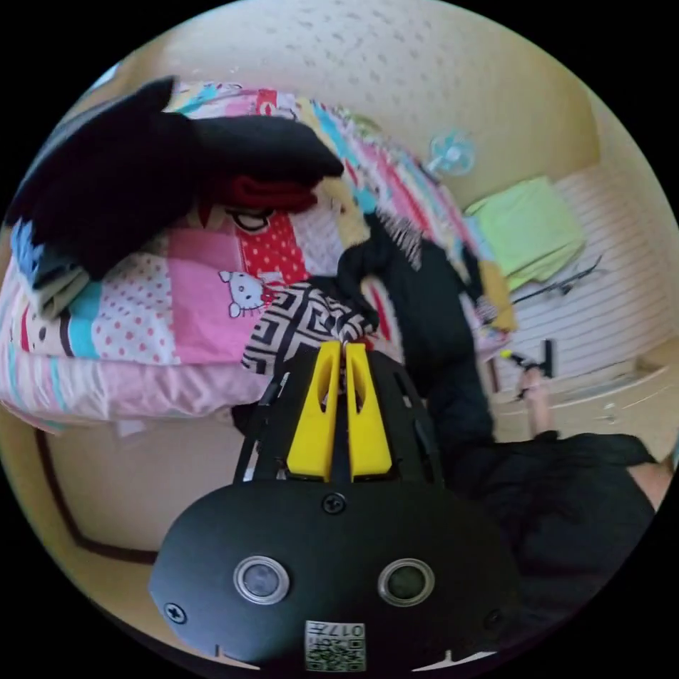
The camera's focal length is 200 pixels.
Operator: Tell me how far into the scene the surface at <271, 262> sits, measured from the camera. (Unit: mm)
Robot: It's about 279 millimeters away.
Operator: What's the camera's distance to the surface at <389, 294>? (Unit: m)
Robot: Its depth is about 0.411 meters.
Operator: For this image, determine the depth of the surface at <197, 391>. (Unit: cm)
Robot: About 20.2 centimeters from the camera.
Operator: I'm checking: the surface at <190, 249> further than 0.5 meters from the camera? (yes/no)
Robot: no
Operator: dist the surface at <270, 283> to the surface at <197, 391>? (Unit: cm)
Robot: Looks like 17.1 centimeters.
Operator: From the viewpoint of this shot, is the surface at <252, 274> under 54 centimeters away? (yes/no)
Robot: yes
